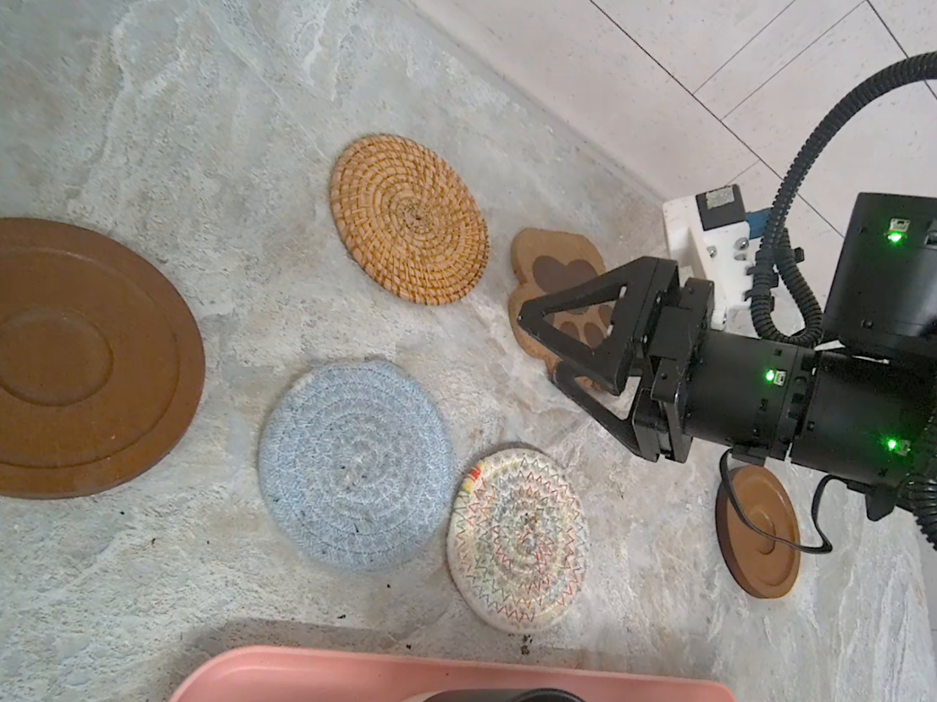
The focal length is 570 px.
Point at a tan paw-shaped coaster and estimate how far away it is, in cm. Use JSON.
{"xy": [548, 253], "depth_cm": 42.5}
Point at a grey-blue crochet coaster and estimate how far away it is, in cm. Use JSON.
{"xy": [354, 463], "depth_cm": 30.1}
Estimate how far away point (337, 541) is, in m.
0.286
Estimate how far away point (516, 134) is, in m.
0.443
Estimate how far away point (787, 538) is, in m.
0.523
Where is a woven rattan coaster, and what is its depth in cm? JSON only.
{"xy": [407, 217], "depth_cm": 35.9}
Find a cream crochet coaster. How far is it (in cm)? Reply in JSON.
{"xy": [517, 536], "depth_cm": 35.1}
